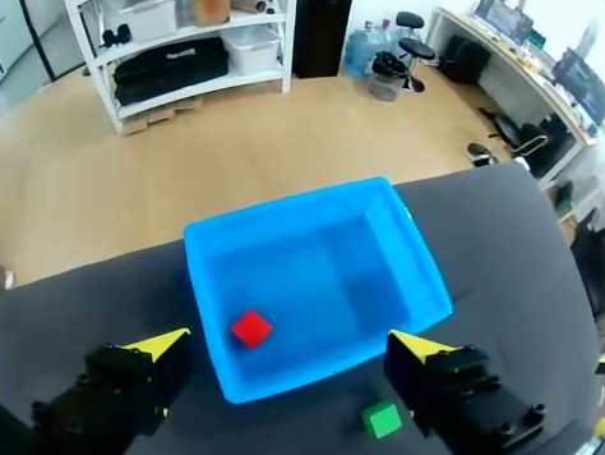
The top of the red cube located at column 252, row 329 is 0.037 m above the table.
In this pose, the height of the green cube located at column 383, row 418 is 0.029 m.
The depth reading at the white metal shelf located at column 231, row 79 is 1.404 m.
